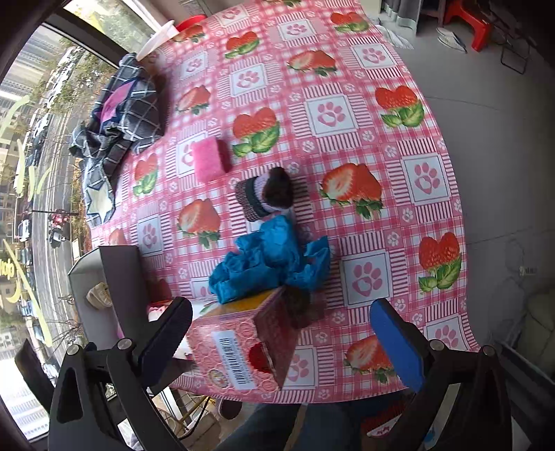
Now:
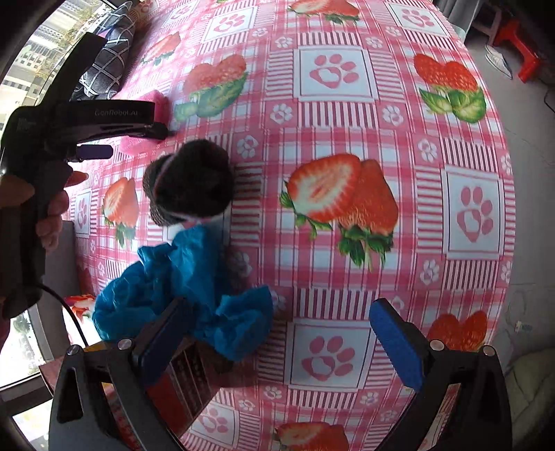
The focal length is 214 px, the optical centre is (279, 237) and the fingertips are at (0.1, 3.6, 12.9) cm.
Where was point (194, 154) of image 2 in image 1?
[278, 174]
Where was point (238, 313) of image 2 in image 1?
[317, 250]
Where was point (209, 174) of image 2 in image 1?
[285, 185]
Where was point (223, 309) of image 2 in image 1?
[309, 251]
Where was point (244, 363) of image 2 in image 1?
[316, 301]
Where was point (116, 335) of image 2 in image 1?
[241, 292]
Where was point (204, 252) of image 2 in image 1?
[289, 226]
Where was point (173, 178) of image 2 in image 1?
[270, 188]
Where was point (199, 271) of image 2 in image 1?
[289, 236]
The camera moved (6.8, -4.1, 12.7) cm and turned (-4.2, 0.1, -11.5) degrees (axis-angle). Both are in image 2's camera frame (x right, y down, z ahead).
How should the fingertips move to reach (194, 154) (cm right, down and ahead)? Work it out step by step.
In image 1: (278, 174)
Lens distortion: too large to triangulate
Depth ≈ 12.0 cm
Right of the camera ≈ -5.4 cm
Down from the camera ≈ -5.2 cm
From the fingertips = (right, down, depth) - fingertips = (-5.4, -5.2, 12.0) - (0.1, 3.6, 12.9) = (-5.5, -8.8, -0.9) cm
Between the fingers? no
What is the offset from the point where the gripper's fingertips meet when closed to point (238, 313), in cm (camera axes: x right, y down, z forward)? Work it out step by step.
In image 1: (317, 250)
Lens distortion: small
With the camera's turn undone = (317, 250) rotated by (4.2, -0.1, 11.5) degrees = (315, 242)
Disparity in x = 315 - 238 = 77 px
Pixels from centre = 315 - 279 = 36 px
Depth = (focal length × move right - pixels from centre × move ahead) / disparity = (214 × 6.8 - 36 × 12.7) / 77 = (1455.2 - 457.2) / 77 = 998 / 77 = 13.0 cm
Right of the camera ≈ -2.7 cm
Down from the camera ≈ 4.9 cm
From the fingertips = (right, down, depth) - fingertips = (-2.7, 4.9, 13.0) - (0.1, 3.6, 12.9) = (-2.8, 1.3, 0.1) cm
Between the fingers? maybe
